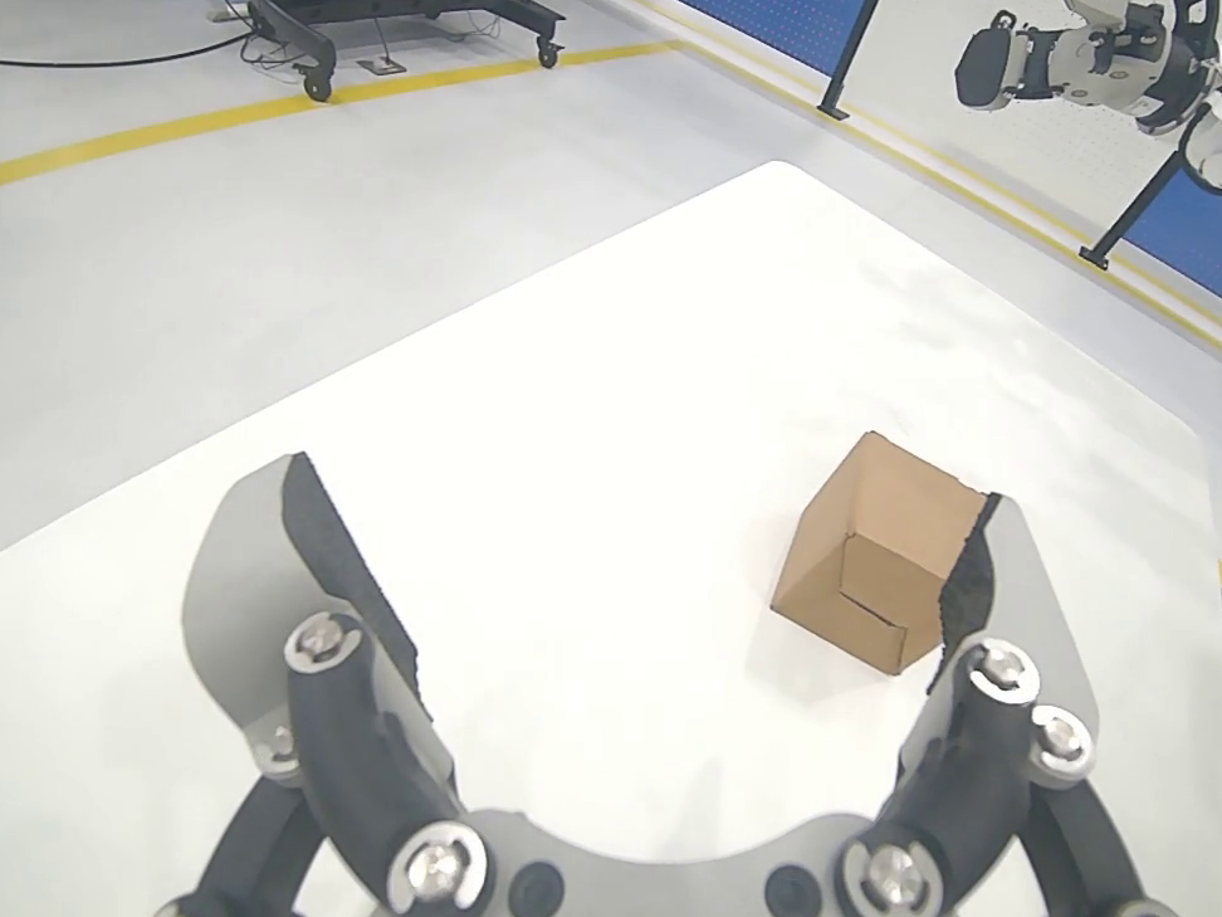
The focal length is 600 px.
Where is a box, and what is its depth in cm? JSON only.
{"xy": [875, 549], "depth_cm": 28.0}
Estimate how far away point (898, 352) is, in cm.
54.9
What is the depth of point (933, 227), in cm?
235.9
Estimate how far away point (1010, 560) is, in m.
0.10
